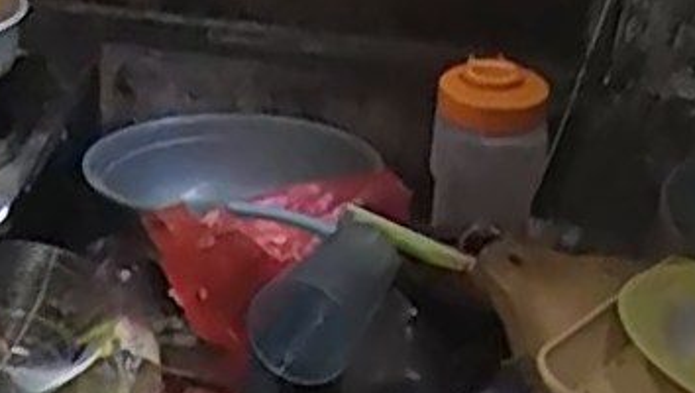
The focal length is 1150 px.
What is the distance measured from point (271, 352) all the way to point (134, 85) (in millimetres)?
708

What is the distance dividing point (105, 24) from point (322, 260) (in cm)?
76.7

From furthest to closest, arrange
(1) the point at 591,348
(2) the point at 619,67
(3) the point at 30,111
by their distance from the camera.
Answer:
(2) the point at 619,67 > (3) the point at 30,111 > (1) the point at 591,348

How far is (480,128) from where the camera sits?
40.80 inches

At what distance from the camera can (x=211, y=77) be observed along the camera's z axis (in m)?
1.452

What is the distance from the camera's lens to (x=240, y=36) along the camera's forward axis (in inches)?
58.66

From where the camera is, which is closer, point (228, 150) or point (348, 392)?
point (348, 392)

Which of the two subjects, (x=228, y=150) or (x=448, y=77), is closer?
(x=448, y=77)

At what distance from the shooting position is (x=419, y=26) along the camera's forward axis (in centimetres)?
150.0

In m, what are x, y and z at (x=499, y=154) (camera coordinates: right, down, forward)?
(0.131, -0.036, 1.002)

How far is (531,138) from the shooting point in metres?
1.003

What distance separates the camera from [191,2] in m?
1.512

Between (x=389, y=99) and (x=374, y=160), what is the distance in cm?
16.8

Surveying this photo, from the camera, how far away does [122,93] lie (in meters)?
1.445

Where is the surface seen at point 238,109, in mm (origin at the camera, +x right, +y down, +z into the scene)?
(-137, -109, 1445)

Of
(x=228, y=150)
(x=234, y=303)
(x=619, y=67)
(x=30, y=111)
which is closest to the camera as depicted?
(x=234, y=303)

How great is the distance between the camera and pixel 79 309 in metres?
1.148

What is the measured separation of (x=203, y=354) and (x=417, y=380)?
443mm

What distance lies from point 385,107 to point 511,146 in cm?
48.1

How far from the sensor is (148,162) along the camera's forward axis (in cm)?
137.5

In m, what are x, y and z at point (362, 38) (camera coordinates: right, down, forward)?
(0.019, -0.202, 1.490)

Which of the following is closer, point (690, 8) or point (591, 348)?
point (591, 348)

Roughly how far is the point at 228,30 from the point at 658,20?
1.765ft
